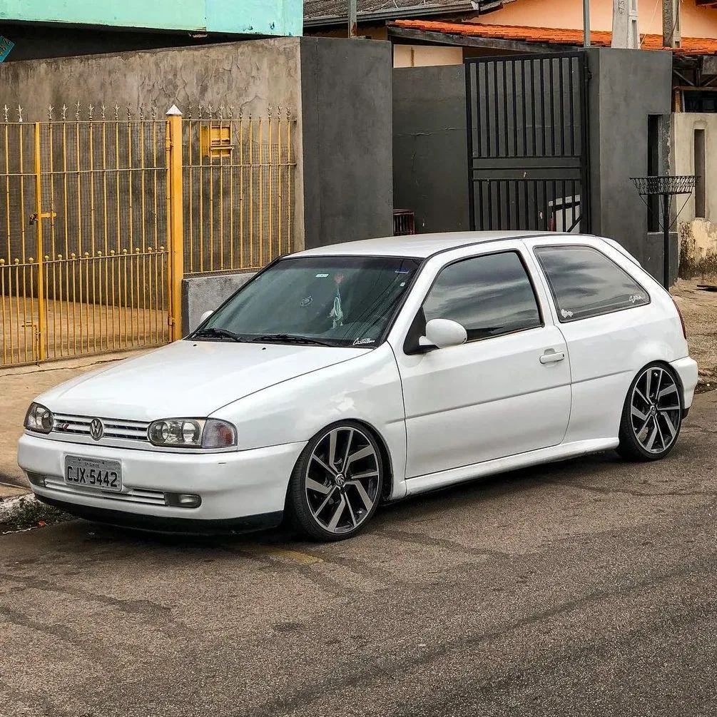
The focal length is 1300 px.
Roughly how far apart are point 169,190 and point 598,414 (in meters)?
6.22

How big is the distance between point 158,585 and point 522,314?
2755 millimetres

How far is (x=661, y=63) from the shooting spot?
16016mm

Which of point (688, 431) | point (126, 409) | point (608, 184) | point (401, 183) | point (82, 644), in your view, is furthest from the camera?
point (401, 183)

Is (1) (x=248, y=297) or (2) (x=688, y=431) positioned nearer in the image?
(1) (x=248, y=297)

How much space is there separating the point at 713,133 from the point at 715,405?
8.96 meters

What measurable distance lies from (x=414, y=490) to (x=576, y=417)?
132cm

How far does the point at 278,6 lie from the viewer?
18.4 meters

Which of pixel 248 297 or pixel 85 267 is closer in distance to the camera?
pixel 248 297

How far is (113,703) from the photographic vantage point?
14.6 ft

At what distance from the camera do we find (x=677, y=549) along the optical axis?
6.21 metres

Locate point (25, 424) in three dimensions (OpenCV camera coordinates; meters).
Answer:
(-1.73, 0.34, 6.76)

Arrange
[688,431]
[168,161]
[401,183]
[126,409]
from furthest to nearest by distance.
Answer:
[401,183]
[168,161]
[688,431]
[126,409]

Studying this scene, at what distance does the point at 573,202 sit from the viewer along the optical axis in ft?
47.2

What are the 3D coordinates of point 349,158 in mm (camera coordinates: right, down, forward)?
(-97, -2094, 13641)

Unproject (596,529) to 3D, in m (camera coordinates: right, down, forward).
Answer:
(1.22, 0.88, 6.67)

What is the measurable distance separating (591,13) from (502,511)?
21.0 m

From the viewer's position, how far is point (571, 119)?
14.9 metres

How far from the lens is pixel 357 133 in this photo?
1366 cm

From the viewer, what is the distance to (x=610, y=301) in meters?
8.02

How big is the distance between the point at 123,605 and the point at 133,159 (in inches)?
365

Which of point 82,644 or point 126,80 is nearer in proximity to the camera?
point 82,644

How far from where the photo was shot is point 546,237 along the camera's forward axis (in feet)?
26.0
